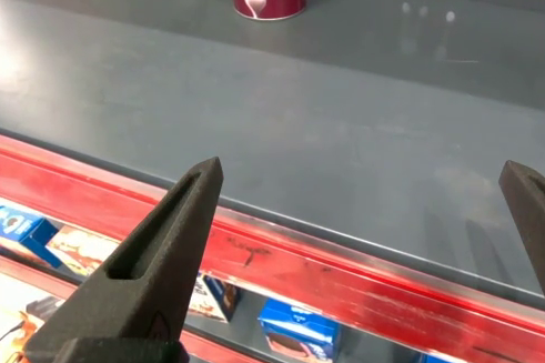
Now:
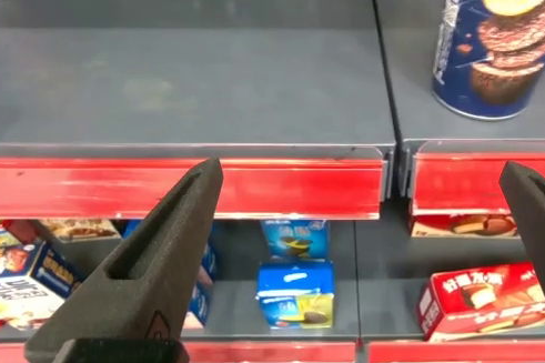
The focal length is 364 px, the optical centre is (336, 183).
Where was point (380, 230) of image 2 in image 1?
hidden
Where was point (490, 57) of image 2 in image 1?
out of view
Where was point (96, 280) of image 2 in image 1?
on the gripper
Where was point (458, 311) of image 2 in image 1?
out of view
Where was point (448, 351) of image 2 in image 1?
out of view
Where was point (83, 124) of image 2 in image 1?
[402, 214]
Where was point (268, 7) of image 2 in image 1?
out of view
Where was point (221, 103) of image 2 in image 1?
out of view
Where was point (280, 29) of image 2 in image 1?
out of view
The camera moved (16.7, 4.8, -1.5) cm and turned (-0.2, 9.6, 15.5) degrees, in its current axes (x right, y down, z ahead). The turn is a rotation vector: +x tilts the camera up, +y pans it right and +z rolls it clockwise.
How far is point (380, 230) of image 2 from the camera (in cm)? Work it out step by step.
Match in image 1: hidden, so can't triangulate
Estimated depth ~ 63.8 cm
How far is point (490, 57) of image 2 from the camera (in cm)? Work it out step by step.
Match in image 1: out of view, so can't triangulate
Estimated depth ~ 19.6 cm
